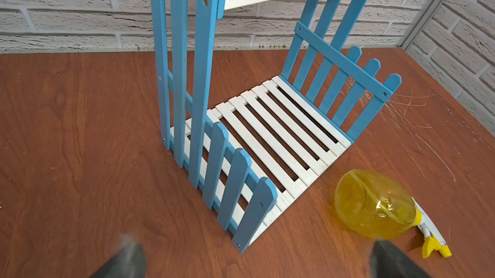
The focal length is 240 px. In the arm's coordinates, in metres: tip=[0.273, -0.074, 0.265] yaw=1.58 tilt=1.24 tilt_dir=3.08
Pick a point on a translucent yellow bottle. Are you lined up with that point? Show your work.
Translucent yellow bottle: at (374, 204)
Spot straight below the gripper: below the picture
Offset right in the picture ≈ 0.198 m
Offset up in the picture ≈ 0.117 m
Picture right, in the arm's axes = (cos(yaw), sin(yaw)) = (cos(1.58), sin(1.58)) = (-0.009, 1.000)
Picture up, in the arm's axes = (-sin(yaw), cos(yaw)) = (-1.000, -0.009)
Move = offset right * picture right + offset up * picture up = 0.198 * (-0.009, 1.000) + 0.117 * (-1.000, -0.009) = (-0.119, 0.197) m
Target = tip + move = (0.273, -0.074) + (-0.119, 0.197) = (0.154, 0.123) m
Length of the move = sqrt((-0.119)^2 + 0.197^2) = 0.230 m
Lined up (within 0.02 m)? 0.230 >= 0.02, so no
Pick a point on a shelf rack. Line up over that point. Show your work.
Shelf rack: at (305, 138)
Spot straight below the gripper: below the picture
Offset right in the picture ≈ 0.137 m
Offset up in the picture ≈ 0.259 m
Picture right, in the arm's axes = (cos(yaw), sin(yaw)) = (cos(1.58), sin(1.58)) = (-0.009, 1.000)
Picture up, in the arm's axes = (-sin(yaw), cos(yaw)) = (-1.000, -0.009)
Move = offset right * picture right + offset up * picture up = 0.137 * (-0.009, 1.000) + 0.259 * (-1.000, -0.009) = (-0.260, 0.135) m
Target = tip + move = (0.273, -0.074) + (-0.260, 0.135) = (0.013, 0.061) m
Length of the move = sqrt((-0.260)^2 + 0.135^2) = 0.293 m
Lined up to begin with (within 0.02 m)? 0.293 >= 0.02, so no
